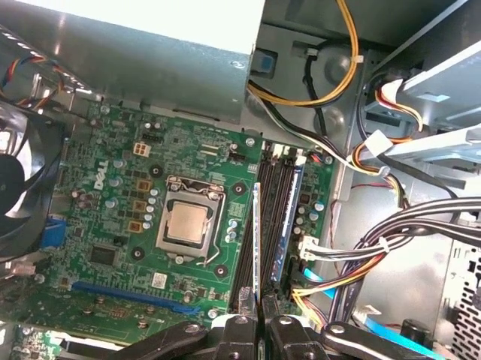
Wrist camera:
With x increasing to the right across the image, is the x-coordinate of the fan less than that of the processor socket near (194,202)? Yes.
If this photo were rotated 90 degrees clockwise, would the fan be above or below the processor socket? Above.
